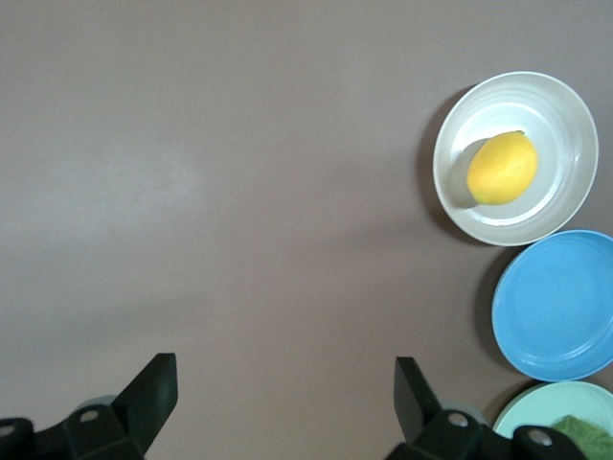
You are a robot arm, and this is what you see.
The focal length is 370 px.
Operator: Coming at the lemon from the side opposite the gripper: is that from the right or left in the image?
Robot: right
Operator: Which image half, right or left, should the arm drop a lid in so it shares a side with the lemon?
Robot: right
Operator: A vertical line starts at the photo's centre and slides sideways. To cross the beige plate at [565, 205] before reaching a side edge, which way should it slide, left or right?
Robot: right
